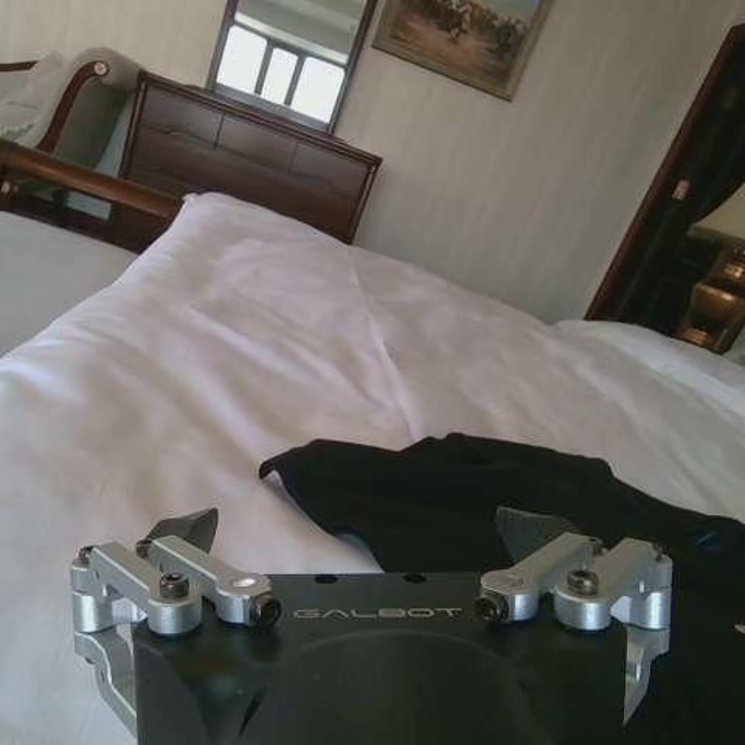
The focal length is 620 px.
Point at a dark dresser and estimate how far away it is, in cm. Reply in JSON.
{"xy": [193, 140], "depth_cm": 277.1}
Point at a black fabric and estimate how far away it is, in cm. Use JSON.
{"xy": [421, 503], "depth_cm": 35.3}
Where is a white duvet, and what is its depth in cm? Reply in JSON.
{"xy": [255, 337], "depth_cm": 57.2}
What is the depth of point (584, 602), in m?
0.125
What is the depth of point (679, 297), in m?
3.436
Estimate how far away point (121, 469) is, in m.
0.305
